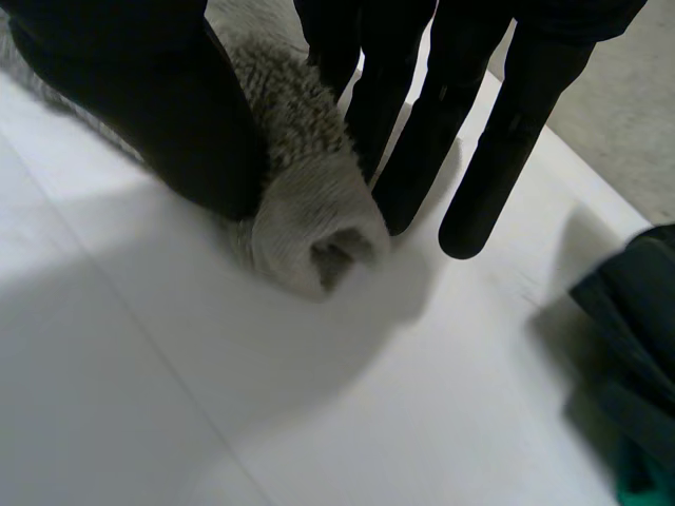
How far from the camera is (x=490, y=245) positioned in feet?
0.693

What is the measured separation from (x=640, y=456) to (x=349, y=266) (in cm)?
12.5

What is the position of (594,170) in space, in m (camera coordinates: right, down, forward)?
(0.316, -0.097, 0.500)

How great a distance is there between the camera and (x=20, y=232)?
0.094 meters

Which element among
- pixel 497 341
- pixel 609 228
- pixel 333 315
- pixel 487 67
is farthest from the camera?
pixel 487 67

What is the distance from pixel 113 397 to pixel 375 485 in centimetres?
6.4

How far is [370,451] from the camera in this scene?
0.106 m

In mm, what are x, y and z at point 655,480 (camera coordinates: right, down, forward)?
(107, 77, 137)

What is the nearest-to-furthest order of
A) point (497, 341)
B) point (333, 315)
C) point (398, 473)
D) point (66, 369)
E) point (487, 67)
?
point (66, 369)
point (398, 473)
point (333, 315)
point (497, 341)
point (487, 67)

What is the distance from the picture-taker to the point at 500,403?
143mm

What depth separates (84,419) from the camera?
0.259 feet

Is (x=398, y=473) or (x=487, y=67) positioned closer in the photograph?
(x=398, y=473)

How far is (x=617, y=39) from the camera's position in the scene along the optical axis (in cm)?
44.9

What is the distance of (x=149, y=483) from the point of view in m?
0.078

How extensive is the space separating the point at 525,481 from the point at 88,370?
0.126 m

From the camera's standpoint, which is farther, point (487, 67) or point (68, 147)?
point (487, 67)

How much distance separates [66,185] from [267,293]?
0.060 m

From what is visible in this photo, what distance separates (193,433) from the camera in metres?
0.087

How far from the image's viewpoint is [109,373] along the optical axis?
8.6 cm

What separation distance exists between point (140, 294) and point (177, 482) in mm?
43

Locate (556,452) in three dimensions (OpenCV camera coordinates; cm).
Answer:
(7.7, 7.0, 14.2)

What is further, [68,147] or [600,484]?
[600,484]

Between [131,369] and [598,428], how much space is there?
0.172 metres
